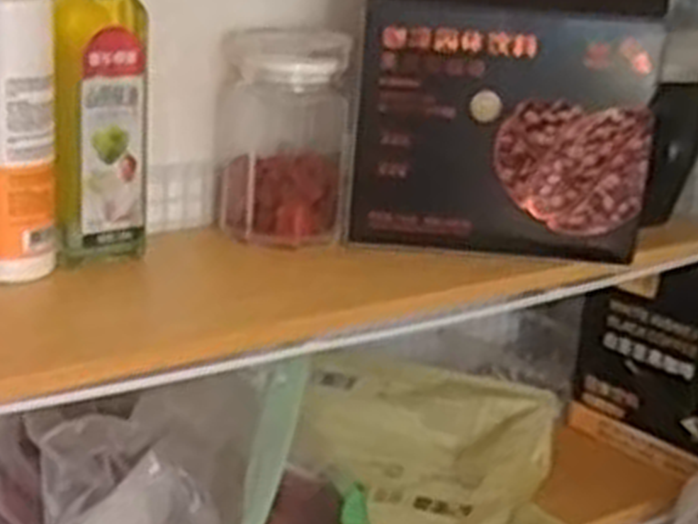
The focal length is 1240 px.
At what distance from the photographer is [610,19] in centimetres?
62.4

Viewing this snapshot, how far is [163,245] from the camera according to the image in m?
0.638

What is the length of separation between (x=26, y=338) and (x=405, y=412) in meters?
0.232

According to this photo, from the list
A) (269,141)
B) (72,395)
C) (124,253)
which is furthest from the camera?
(269,141)

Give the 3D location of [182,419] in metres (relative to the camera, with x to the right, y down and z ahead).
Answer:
(-0.071, 0.068, 0.528)

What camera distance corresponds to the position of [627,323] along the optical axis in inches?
29.09

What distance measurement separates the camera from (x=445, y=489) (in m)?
0.654

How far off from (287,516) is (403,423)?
0.121 meters

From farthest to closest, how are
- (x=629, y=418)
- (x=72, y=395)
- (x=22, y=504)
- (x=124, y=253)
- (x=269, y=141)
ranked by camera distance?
1. (x=629, y=418)
2. (x=269, y=141)
3. (x=124, y=253)
4. (x=22, y=504)
5. (x=72, y=395)

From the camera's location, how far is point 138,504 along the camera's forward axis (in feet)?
1.656

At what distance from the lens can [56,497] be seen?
488 mm

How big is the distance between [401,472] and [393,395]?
0.190 ft

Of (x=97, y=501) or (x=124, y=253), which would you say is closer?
(x=97, y=501)

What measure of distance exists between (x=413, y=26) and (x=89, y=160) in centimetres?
17.8

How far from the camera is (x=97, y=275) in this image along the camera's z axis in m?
0.600

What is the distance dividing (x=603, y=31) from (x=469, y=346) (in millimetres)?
288

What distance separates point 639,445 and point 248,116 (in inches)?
11.86

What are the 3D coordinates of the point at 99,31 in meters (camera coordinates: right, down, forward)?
(-0.117, -0.108, 0.572)

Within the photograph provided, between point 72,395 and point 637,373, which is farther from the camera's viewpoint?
point 637,373

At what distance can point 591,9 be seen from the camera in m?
0.626

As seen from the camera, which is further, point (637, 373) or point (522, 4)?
point (637, 373)

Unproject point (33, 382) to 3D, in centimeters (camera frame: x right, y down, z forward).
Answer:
(-12.1, 4.6, 46.6)

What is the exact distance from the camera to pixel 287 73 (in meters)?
0.641
